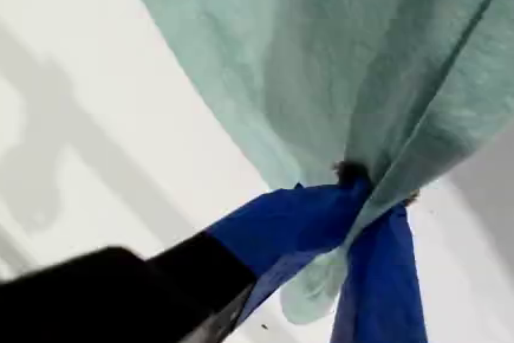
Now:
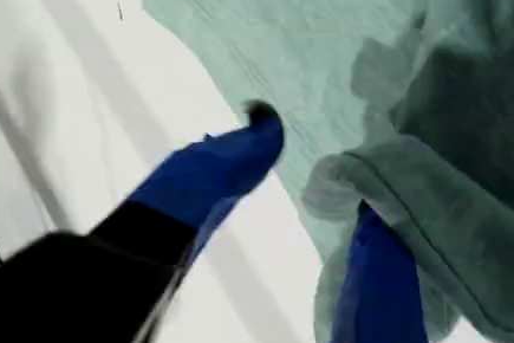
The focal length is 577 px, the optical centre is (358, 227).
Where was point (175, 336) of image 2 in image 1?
[63, 233]
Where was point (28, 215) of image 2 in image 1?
out of view
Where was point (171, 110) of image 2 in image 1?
[37, 10]
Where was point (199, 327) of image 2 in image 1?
[90, 220]
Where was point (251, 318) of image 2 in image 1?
[147, 205]
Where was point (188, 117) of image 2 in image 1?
[58, 17]
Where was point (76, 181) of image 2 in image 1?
out of view
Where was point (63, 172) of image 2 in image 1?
out of view
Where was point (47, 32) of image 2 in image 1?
out of view
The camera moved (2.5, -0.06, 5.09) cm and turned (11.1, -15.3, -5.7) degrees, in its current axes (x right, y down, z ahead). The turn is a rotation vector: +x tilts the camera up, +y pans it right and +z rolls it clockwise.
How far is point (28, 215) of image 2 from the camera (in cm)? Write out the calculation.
Same point in image 1: out of view, so can't triangulate
Estimated depth ~ 45.6 cm
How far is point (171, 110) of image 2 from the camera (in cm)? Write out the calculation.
Same point in image 1: (37, 10)
Lens distortion: small
With the camera's turn undone = (37, 10) rotated by (-11.1, 15.3, 5.7) degrees = (241, 126)
Parallax in x = 241 - 171 = 70 px
Pixels from centre = 241 - 358 = -117 px
Depth = (focal length * move right - pixels from centre * move ahead) / parallax = (577 * 2.5 - (-117) * 5.09) / 70 = (1442.5 - (-595.53)) / 70 = 2038.03 / 70 = 29.1 cm
